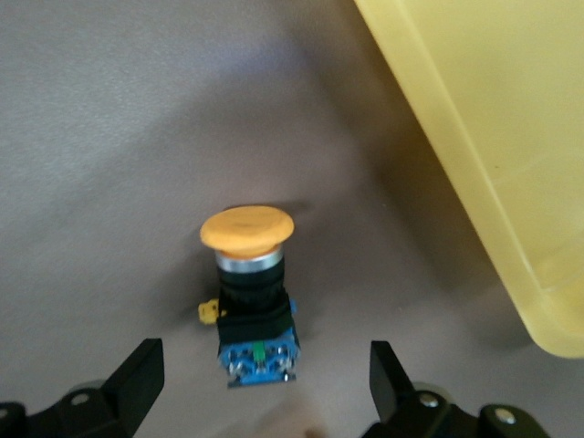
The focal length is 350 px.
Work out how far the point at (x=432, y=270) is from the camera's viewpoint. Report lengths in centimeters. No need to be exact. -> roughly 19 centimeters
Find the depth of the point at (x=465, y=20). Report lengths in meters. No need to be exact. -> roughly 0.15 meters
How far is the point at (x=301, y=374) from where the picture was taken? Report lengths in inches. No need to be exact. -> roughly 8 inches
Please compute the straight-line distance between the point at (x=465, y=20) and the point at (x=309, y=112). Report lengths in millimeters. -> roughly 77 millimeters
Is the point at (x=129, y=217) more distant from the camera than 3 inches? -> yes
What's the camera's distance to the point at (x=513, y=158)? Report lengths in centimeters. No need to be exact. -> roughly 17 centimeters
